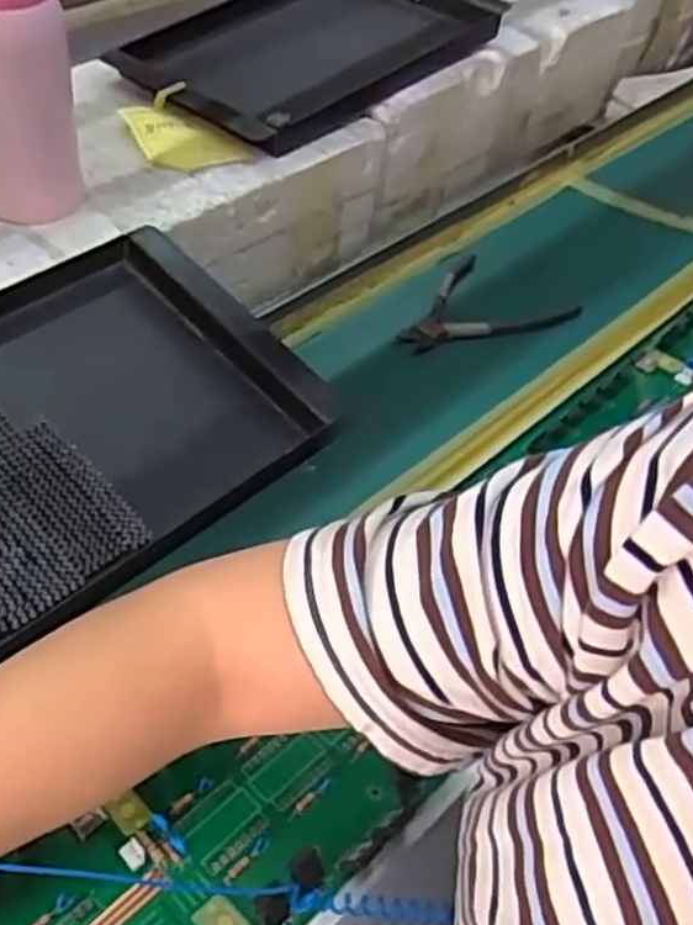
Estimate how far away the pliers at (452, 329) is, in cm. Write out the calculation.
Edge pixels: (396, 342), (580, 307)
Real size parallel to the image plane ≈ 15.2 cm
Apparent size = √((580 − 396)² + (342 − 307)²) = 187 px
Focal length ≈ 870 px
Distance from the camera = focal length × real size / apparent size = 870 × 15.2 / 187 = 70.7 cm
